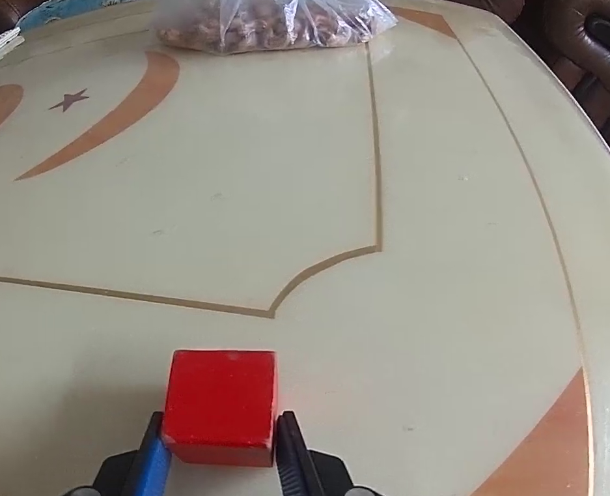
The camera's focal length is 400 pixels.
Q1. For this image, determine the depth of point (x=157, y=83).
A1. About 11 inches.

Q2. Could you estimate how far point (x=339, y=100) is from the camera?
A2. About 10 inches.

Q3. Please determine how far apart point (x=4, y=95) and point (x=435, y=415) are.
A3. About 19 inches.

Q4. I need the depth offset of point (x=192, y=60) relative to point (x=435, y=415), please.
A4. About 7 inches.

